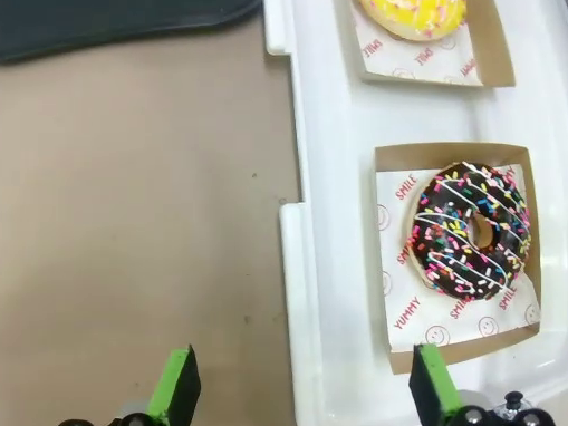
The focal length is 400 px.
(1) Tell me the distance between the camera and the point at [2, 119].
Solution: Approximately 23.5 centimeters
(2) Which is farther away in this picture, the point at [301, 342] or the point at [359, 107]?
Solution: The point at [359, 107]
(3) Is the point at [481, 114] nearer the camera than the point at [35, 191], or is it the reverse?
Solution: The point at [35, 191]
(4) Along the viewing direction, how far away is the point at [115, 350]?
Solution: Approximately 23.8 centimeters
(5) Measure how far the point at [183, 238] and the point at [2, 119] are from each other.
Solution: Approximately 16.3 centimeters
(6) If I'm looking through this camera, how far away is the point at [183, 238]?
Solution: Approximately 25.2 centimeters
